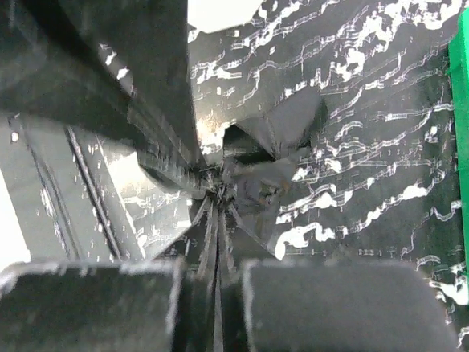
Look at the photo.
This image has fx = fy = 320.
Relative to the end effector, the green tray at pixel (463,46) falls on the right.
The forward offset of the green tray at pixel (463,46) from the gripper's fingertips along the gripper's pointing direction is 24.7 centimetres.
